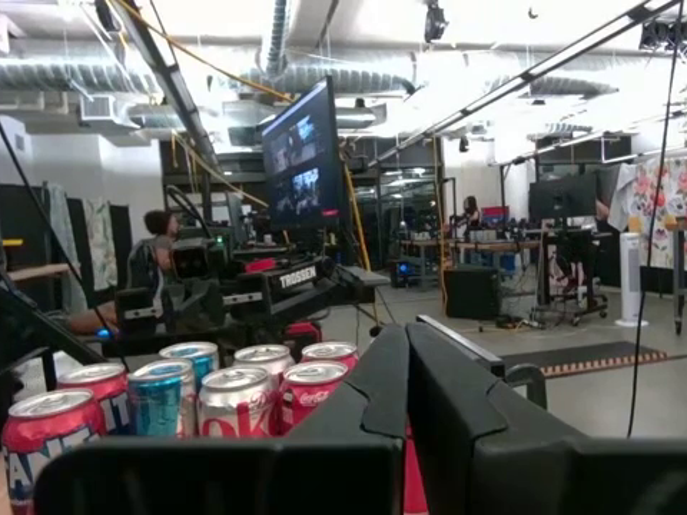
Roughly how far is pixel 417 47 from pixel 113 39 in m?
2.635

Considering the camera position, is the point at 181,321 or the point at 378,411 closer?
the point at 378,411

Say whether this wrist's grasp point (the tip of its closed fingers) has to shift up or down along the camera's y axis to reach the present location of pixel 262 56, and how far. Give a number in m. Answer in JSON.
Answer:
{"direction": "up", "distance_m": 1.731}

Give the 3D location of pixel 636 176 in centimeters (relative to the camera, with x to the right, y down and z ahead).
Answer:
(291.5, -80.5, 444.6)

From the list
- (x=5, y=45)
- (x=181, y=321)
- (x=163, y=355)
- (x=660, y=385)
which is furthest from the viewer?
(x=5, y=45)

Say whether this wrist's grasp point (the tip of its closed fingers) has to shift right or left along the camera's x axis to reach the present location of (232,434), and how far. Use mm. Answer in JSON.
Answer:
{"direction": "left", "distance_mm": 101}

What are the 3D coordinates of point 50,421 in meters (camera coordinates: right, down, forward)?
(-0.207, 0.116, 0.337)

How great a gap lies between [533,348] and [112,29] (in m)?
4.040

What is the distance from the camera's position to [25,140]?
455.3cm

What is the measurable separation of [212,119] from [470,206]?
110.45 inches

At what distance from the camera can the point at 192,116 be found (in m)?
3.963

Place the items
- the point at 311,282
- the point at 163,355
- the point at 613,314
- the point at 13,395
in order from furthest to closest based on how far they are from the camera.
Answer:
the point at 613,314 > the point at 311,282 > the point at 13,395 > the point at 163,355

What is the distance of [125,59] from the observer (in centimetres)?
400.4

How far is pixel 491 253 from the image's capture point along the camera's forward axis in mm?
4730

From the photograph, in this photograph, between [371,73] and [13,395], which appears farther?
[371,73]

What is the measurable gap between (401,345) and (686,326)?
466.7 centimetres

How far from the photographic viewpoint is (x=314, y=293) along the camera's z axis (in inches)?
33.97

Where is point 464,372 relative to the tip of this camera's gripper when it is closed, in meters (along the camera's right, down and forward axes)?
(0.004, 0.000, -0.032)

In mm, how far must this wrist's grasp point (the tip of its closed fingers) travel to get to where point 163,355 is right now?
378

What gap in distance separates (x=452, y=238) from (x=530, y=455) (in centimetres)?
494.5

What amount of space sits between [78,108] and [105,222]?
107.9 cm

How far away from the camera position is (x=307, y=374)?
0.390 m

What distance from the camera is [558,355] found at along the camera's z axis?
10.813ft

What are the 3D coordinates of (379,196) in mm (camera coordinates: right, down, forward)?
(417, -684, 5231)

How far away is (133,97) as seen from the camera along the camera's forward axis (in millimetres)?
4478

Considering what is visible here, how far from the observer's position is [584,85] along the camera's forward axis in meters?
4.760

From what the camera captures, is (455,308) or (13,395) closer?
(13,395)
